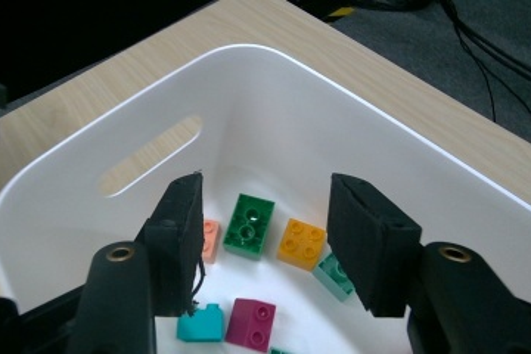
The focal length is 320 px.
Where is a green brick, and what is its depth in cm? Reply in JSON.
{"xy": [247, 232], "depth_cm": 26.4}
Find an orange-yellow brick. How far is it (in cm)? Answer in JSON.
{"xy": [303, 239], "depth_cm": 25.6}
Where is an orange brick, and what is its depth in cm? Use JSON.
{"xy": [211, 224], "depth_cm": 26.4}
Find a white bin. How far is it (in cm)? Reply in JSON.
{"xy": [289, 130], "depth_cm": 22.9}
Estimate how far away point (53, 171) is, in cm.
16.8
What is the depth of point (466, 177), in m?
0.145
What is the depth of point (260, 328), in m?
0.218
